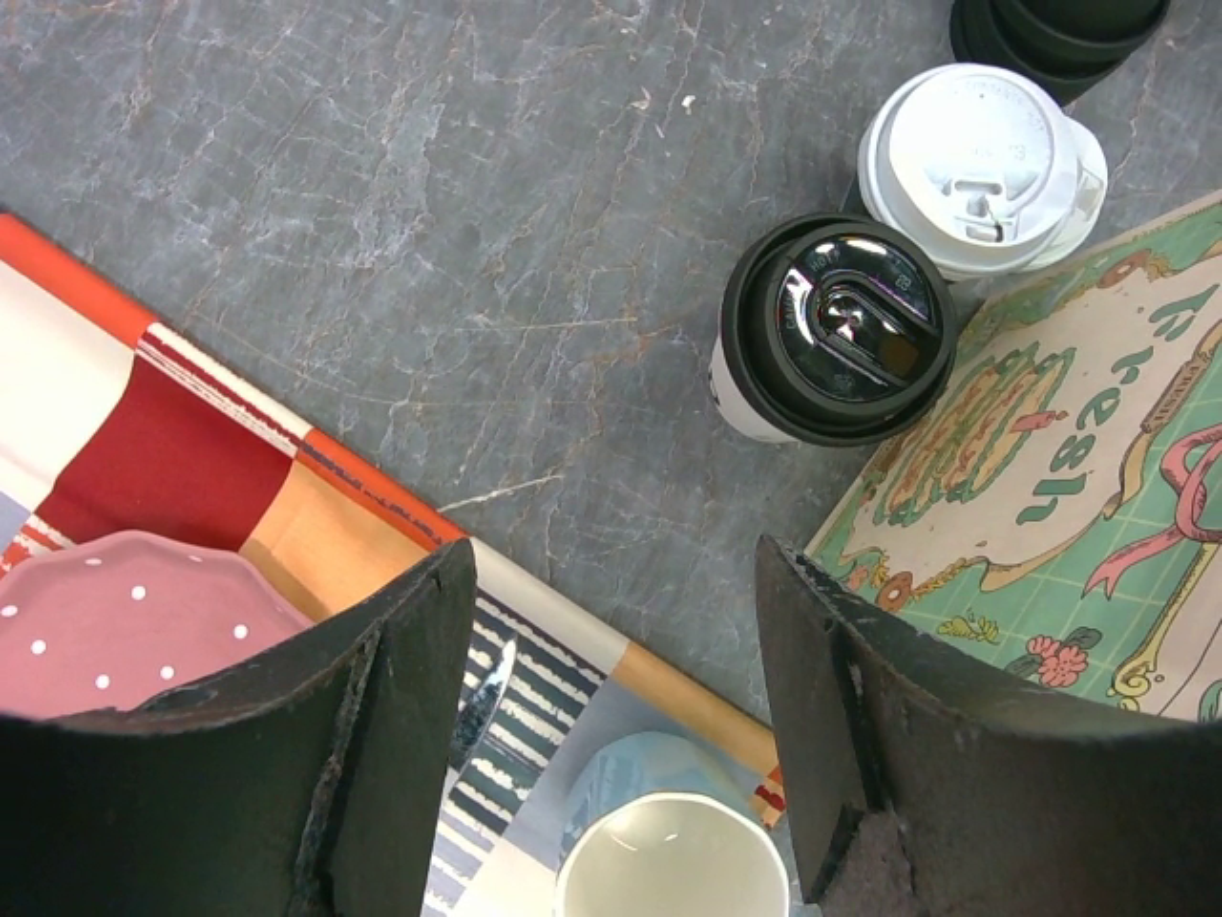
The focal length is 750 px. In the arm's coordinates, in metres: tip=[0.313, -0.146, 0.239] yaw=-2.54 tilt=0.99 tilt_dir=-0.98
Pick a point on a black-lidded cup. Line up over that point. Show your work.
Black-lidded cup: pixel (833, 354)
Where the gripper would land: (613, 546)
Error right in the image ≈ 0.078 m
Error up in the image ≈ 0.068 m
Image right, in the arm's axes = (cos(yaw), sin(yaw)) = (cos(-2.54), sin(-2.54)) = (-0.824, -0.566)
Image up, in the arm's axes = (-sin(yaw), cos(yaw)) = (0.566, -0.824)
Move = error right * image right + error up * image up = 0.078 * (-0.824, -0.566) + 0.068 * (0.566, -0.824) = (-0.026, -0.100) m
New position = tip + move = (0.313, -0.146) + (-0.026, -0.100) = (0.287, -0.246) m
Length of the move = sqrt((-0.026)^2 + (-0.100)^2) = 0.103 m
Lined up to begin with (within 0.02 m)? 0.103 >= 0.02, so no
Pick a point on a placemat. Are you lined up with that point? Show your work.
Placemat: pixel (128, 430)
Where the gripper would land: (613, 546)
Error right in the image ≈ -0.238 m
Error up in the image ≈ 0.056 m
Image right, in the arm's axes = (cos(yaw), sin(yaw)) = (cos(-2.54), sin(-2.54)) = (-0.824, -0.566)
Image up, in the arm's axes = (-sin(yaw), cos(yaw)) = (0.566, -0.824)
Move = error right * image right + error up * image up = -0.238 * (-0.824, -0.566) + 0.056 * (0.566, -0.824) = (0.228, 0.089) m
New position = tip + move = (0.313, -0.146) + (0.228, 0.089) = (0.541, -0.057) m
Length of the move = sqrt(0.228^2 + 0.089^2) = 0.245 m
Lined up (within 0.02 m)? 0.245 >= 0.02, so no
